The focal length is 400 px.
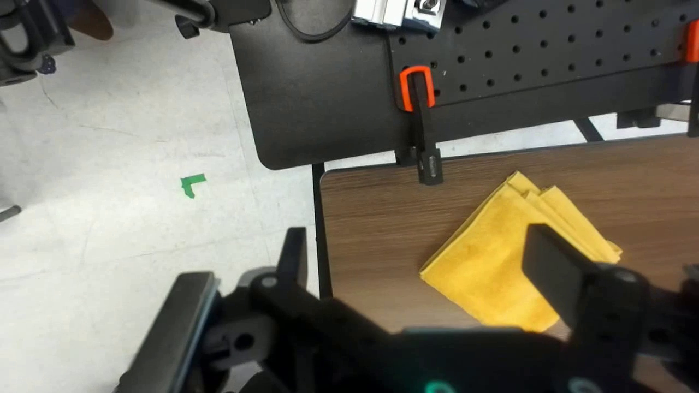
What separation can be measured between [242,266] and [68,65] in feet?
2.483

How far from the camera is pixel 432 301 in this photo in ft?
1.742

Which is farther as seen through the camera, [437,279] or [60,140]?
[60,140]

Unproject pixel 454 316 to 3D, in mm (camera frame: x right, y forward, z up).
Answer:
(141, 538, -159)

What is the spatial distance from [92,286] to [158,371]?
4.932ft

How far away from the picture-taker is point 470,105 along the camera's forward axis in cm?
39.1

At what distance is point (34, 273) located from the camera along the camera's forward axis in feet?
4.217

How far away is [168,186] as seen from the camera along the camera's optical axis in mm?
1235

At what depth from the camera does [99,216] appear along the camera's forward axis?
49.21 inches

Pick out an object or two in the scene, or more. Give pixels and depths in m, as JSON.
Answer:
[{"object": "black perforated base plate", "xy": [513, 60], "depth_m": 0.366}, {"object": "folded yellow cloth", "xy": [491, 262], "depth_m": 0.508}]

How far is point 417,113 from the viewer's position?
363 mm

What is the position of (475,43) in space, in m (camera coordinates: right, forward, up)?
(0.113, 0.360, 0.138)

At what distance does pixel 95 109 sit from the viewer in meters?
1.150

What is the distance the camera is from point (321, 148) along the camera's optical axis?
40.5 cm

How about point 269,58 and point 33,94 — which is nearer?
point 269,58

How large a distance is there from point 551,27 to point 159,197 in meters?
1.183

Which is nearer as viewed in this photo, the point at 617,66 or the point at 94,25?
the point at 617,66

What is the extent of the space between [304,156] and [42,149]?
44.91 inches
